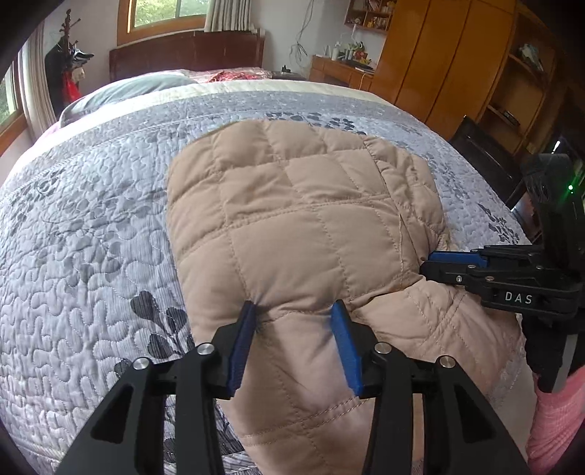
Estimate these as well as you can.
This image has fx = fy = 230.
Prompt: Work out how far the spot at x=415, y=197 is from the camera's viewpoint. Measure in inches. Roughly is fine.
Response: 7in.

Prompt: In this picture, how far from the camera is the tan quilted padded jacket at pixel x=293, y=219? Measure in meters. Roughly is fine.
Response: 0.14m.

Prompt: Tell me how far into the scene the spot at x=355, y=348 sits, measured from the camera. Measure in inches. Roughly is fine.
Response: 3in.

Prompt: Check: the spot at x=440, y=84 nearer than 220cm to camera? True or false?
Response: True.

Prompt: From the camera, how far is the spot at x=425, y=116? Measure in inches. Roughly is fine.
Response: 50in.

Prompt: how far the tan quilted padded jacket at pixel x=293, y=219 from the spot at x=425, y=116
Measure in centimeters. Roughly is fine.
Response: 182cm.

